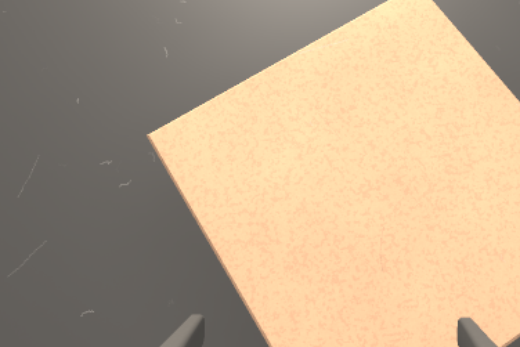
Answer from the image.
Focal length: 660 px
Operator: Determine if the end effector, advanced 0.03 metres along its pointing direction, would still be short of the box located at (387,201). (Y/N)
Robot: Y
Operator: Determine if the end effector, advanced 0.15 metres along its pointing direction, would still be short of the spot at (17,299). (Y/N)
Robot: N
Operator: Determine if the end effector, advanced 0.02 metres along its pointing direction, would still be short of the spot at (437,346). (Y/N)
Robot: Y
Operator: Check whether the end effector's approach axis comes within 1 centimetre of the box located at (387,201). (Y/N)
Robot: N
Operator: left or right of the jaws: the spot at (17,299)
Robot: Left
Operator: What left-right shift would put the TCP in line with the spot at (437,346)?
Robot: Right: 3.0 centimetres
